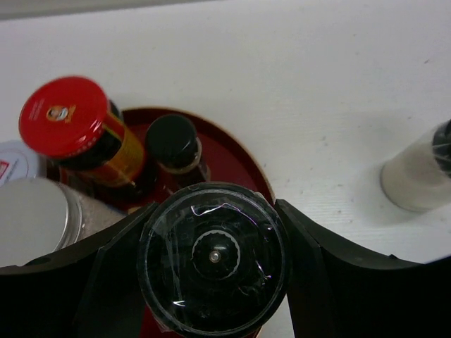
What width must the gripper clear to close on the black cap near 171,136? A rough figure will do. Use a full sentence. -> To grasp the black cap near 171,136, the gripper must open about 4 centimetres.
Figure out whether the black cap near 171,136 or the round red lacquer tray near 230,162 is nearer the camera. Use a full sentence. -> Of the round red lacquer tray near 230,162 and the black cap near 171,136, the one in front from the camera's view is the black cap.
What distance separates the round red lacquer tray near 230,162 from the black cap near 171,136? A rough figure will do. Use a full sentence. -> The actual distance between the round red lacquer tray near 230,162 and the black cap near 171,136 is close to 11 centimetres.
